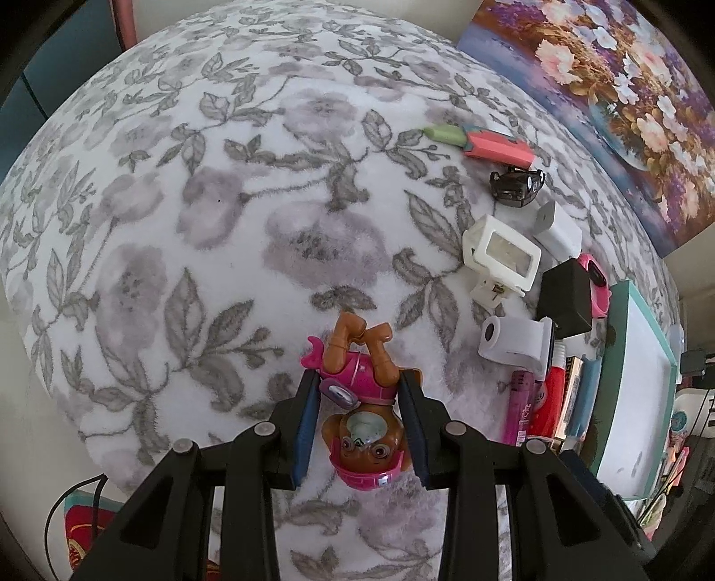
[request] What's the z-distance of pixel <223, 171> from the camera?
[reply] 15.3 centimeters from the camera.
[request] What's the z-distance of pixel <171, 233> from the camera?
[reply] 13.9 centimeters from the camera.
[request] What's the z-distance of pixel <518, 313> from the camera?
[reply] 17.3 centimeters from the camera.
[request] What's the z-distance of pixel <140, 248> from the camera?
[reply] 13.2 centimeters from the camera.
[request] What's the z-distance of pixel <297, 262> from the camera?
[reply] 15.0 centimeters from the camera.
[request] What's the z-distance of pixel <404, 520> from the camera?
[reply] 12.8 centimeters from the camera.
